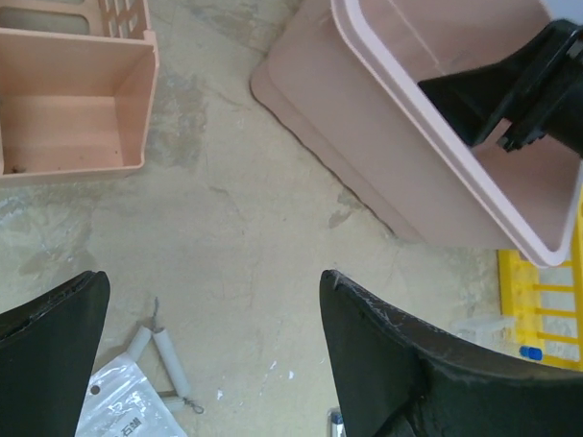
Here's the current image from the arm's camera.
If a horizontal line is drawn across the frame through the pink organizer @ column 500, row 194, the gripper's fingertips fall below it.
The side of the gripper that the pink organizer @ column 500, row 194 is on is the right.
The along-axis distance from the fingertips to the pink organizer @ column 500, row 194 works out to 0.125 m.
